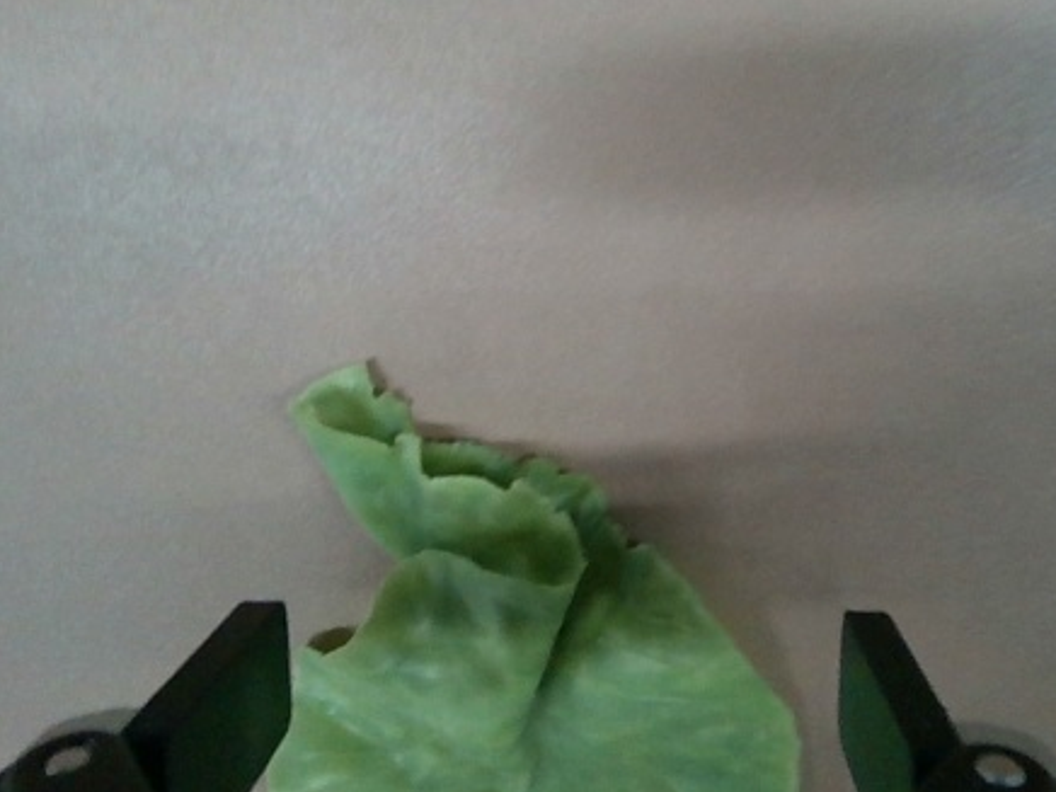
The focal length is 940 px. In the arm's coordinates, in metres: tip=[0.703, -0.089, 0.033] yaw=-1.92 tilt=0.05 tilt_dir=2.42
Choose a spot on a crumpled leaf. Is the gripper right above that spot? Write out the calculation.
Crumpled leaf: at (534, 703)
Going straight down, the gripper lands at: (574, 605)
Gap right in the picture: about -0.010 m
Gap up in the picture: about -0.027 m
Picture right, in the arm's axes = (cos(yaw), sin(yaw)) = (cos(-1.92), sin(-1.92)) = (-0.342, -0.940)
Picture up, in the arm's axes = (-sin(yaw), cos(yaw)) = (0.940, -0.342)
Move = gap right * picture right + gap up * picture up = -0.010 * (-0.342, -0.940) + (-0.027) * (0.940, -0.342) = (-0.022, 0.019) m
Goal = tip + move = (0.703, -0.089) + (-0.022, 0.019) = (0.681, -0.070) m
Length of the move = sqrt((-0.022)^2 + 0.019^2) = 0.029 m
Lined up (within 0.02 m)? 0.029 >= 0.02, so no
